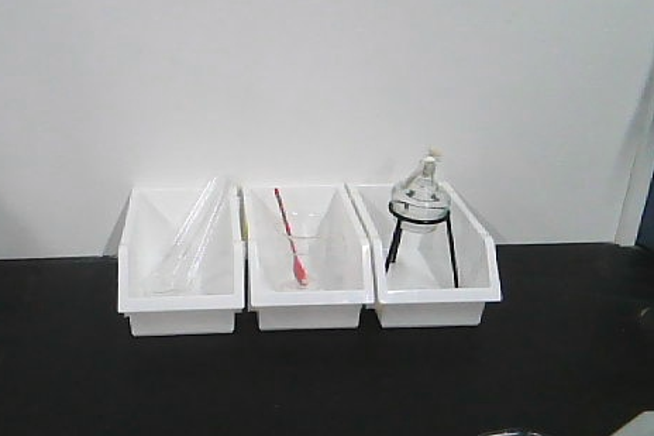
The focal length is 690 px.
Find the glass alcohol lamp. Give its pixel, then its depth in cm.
(422, 188), 90.4 cm
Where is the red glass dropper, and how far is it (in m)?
(299, 270), 0.985 m
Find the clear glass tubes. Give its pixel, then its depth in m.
(176, 267), 0.997 m
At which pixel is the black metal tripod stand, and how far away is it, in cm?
(398, 222), 103.6 cm
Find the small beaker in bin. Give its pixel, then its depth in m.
(306, 251), 1.013 m
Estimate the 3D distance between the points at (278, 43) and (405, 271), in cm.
37.7
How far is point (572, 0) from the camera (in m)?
0.960
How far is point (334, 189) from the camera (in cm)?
103.5
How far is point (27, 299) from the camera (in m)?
0.961
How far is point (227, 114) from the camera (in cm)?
99.1
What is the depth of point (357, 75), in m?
0.975
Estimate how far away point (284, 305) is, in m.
0.857
